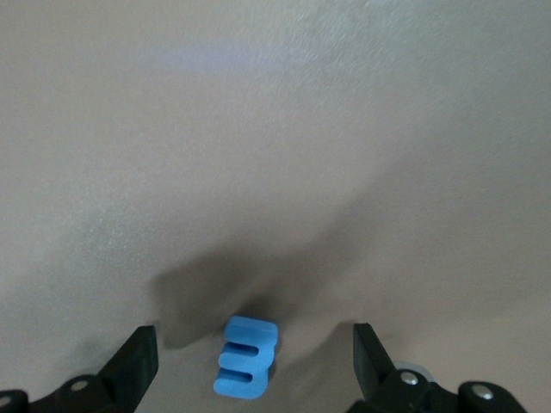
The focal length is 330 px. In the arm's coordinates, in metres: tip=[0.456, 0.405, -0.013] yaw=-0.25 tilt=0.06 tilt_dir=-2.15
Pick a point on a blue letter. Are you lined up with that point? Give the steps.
Blue letter: at (248, 357)
Spot straight below the gripper: (255, 329)
Gap right in the image ≈ -0.003 m
Gap up in the image ≈ -0.005 m
Image right, in the arm's axes = (cos(yaw), sin(yaw)) = (cos(-0.25), sin(-0.25)) = (0.969, -0.247)
Image up, in the arm's axes = (-sin(yaw), cos(yaw)) = (0.247, 0.969)
Move = gap right × image right + gap up × image up = -0.003 × (0.969, -0.247) + (-0.005) × (0.247, 0.969) = (-0.004, -0.004) m
Target = tip + move = (0.456, 0.405) + (-0.004, -0.004) = (0.452, 0.401) m
Length of the move = √((-0.004)² + (-0.004)²) = 0.006 m
Lined up (within 0.02 m)? 0.006 < 0.02, so yes
